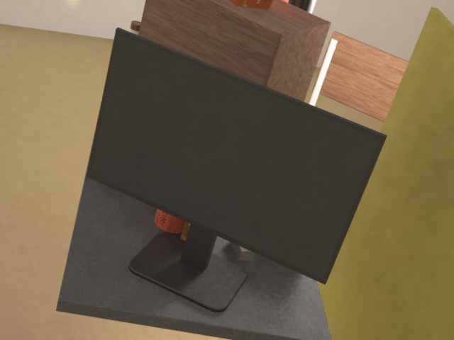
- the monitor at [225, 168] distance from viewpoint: 5 feet
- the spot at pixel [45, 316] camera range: 8 feet
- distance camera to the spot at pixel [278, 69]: 5 feet
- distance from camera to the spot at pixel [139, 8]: 15 feet
